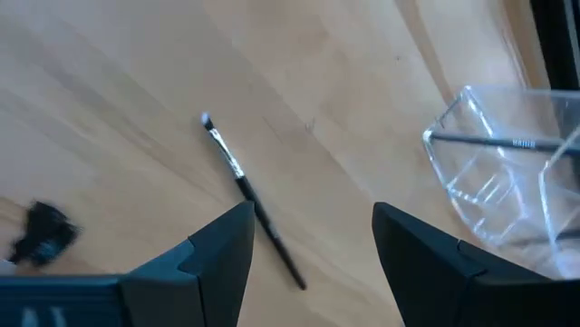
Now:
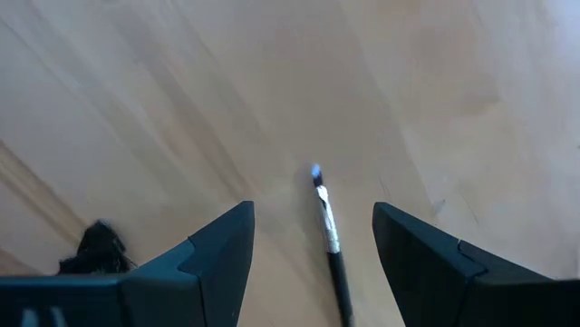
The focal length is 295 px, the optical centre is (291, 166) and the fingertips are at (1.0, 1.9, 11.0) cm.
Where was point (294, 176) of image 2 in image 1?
[190, 126]
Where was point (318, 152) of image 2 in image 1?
[204, 104]
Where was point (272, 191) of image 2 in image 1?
[175, 141]
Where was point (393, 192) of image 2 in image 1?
[273, 121]
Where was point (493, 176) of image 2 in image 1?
[344, 93]
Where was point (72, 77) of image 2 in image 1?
out of view
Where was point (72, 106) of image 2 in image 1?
out of view
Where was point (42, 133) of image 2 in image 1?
out of view
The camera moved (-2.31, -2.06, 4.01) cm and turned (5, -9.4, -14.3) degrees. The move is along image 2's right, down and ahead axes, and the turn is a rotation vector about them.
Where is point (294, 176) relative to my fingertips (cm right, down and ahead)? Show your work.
In image 1: (190, 126)
Lens distortion: small
Without the rotation = (190, 126) rotated by (-5, 9.4, 14.3) degrees = (251, 136)
Parallax in x = 251 − 294 = -43 px
Pixels from centre = 251 − 291 = -40 px
Depth = (focal length × move right − pixels from centre × move ahead) ÷ parallax = (295 × (-2.31) − (-40) × 4.01) ÷ (-43) = (-681.45 − (-160.4)) ÷ (-43) = -521.05 ÷ (-43) = 12.1 cm
Right of the camera = (x − centre x) × depth ÷ focal length = (294 − 291) × 12.1 ÷ 295 = 0.1 cm
Down from the camera = (y − centre y) × depth ÷ focal length = (176 − 166) × 12.1 ÷ 295 = 0.4 cm
From the fingertips = (right, down, depth) − fingertips = (0.1, 0.4, 12.1) − (1.0, 1.9, 11.0) = (-0.9, -1.5, 1.1) cm
Would closing now pinch that exact spot? no
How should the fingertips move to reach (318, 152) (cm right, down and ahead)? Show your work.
In image 1: (204, 104)
Lens distortion: small
Without the rotation = (204, 104) rotated by (-5, 9.4, 14.3) degrees = (269, 119)
Parallax in x = 269 − 318 = -49 px
Pixels from centre = 269 − 291 = -22 px
Depth = (focal length × move right − pixels from centre × move ahead) ÷ parallax = (295 × (-2.31) − (-22) × 4.01) ÷ (-49) = (-681.45 − (-88.22)) ÷ (-49) = -593.23 ÷ (-49) = 12.1 cm
Right of the camera = (x − centre x) × depth ÷ focal length = (318 − 291) × 12.1 ÷ 295 = 1.1 cm
Down from the camera = (y − centre y) × depth ÷ focal length = (152 − 166) × 12.1 ÷ 295 = -0.6 cm
From the fingertips = (right, down, depth) − fingertips = (1.1, -0.6, 12.1) − (1.0, 1.9, 11.0) = (0.1, -2.5, 1.1) cm
Would closing now pinch that exact spot? no
